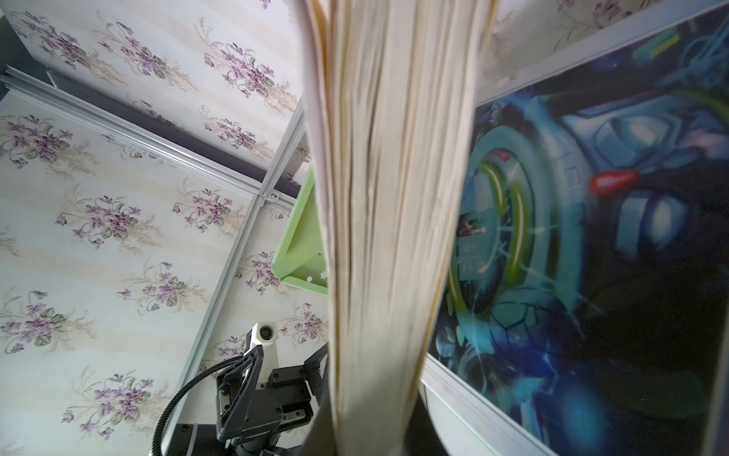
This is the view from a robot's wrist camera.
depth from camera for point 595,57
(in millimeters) about 123 millimeters
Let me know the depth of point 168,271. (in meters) about 0.660 meters
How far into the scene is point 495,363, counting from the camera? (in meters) about 0.117 meters
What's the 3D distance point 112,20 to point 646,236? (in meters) about 0.774 meters
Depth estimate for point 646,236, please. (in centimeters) about 8.8 centimeters
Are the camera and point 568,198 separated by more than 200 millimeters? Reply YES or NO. NO
